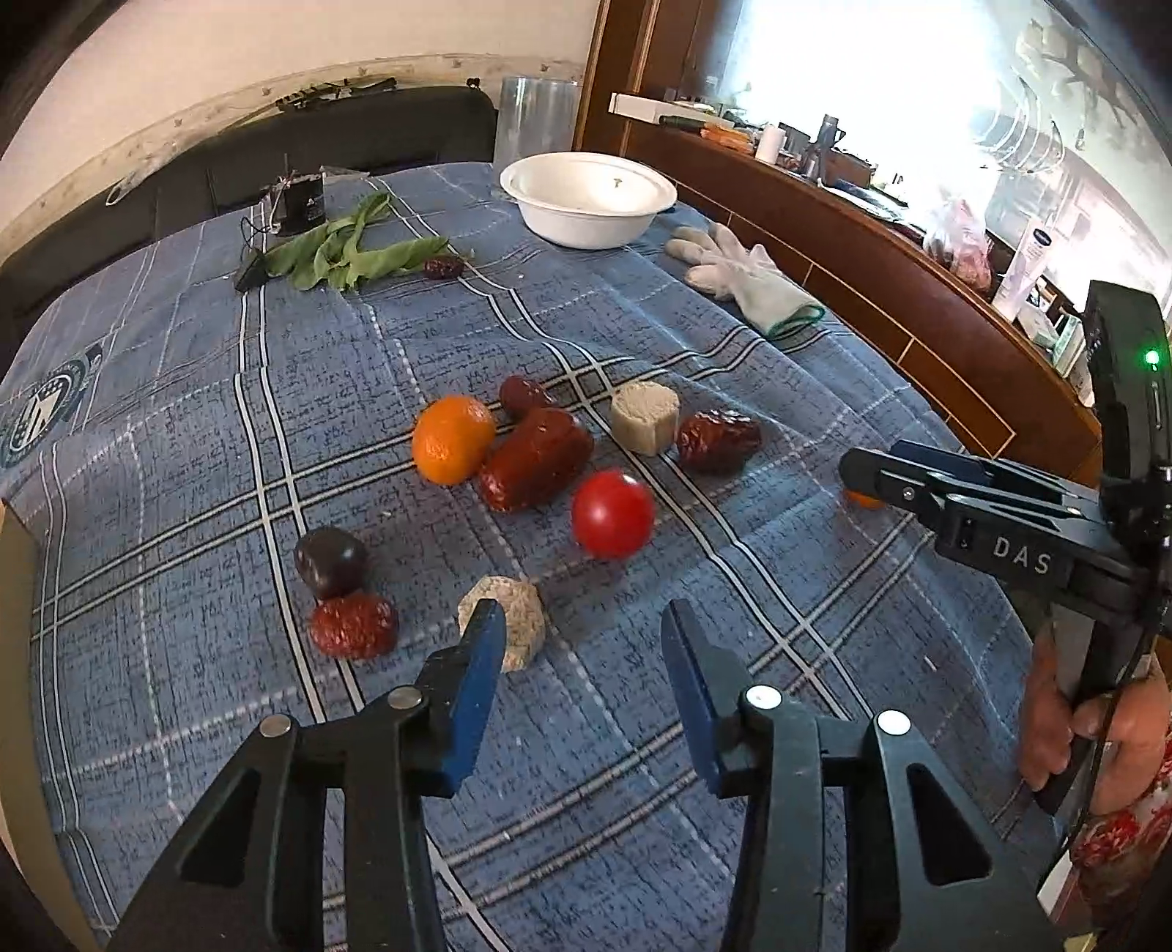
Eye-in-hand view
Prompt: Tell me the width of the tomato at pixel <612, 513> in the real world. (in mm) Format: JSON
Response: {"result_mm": 28}

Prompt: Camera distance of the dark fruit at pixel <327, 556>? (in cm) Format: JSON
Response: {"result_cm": 12.7}

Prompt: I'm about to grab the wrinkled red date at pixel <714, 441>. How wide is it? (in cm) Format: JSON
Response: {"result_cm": 2.9}

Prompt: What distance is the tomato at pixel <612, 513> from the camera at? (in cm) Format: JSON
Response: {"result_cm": 14.8}

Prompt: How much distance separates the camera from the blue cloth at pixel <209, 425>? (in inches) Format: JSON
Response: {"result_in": 6.2}

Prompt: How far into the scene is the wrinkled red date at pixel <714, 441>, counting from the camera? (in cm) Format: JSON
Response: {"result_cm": 18.8}

